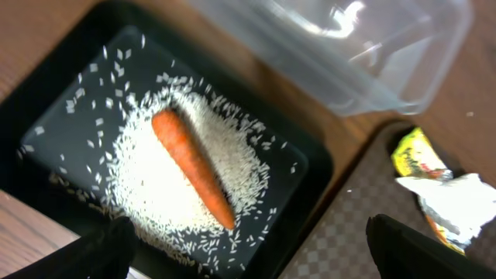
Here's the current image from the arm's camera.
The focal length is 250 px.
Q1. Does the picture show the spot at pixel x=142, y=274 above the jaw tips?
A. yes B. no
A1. B.

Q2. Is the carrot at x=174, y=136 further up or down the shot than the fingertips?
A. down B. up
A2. B.

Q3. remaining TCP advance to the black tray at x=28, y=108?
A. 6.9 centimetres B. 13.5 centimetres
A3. B.

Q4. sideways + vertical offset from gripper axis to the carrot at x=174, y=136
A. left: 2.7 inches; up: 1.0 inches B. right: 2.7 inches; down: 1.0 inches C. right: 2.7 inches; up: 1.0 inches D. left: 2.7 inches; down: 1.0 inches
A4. D.

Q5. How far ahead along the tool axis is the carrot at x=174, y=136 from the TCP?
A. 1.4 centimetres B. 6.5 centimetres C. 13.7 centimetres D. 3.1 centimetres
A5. C.

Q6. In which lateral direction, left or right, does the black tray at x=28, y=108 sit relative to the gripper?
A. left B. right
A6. A.

